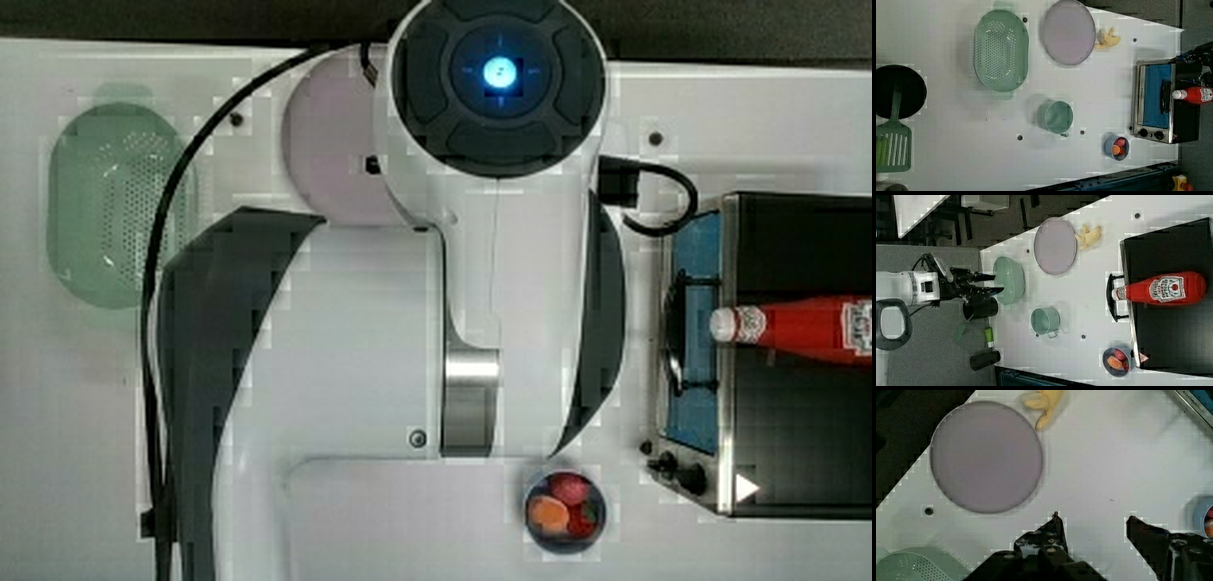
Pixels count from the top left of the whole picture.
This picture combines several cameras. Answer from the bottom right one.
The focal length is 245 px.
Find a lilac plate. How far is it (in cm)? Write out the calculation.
Pixel: (986, 455)
Opposite edges: (930, 457), (1042, 457)
Span in pixels = 1042 − 930 = 112 px
Actual span ≈ 21.0 cm
Distance = focal length × actual span / span in pixels = 245 × 21.0 / 112 = 45.9 cm
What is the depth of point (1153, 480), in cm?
51.2
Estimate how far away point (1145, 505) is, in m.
0.508
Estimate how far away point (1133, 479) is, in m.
0.510
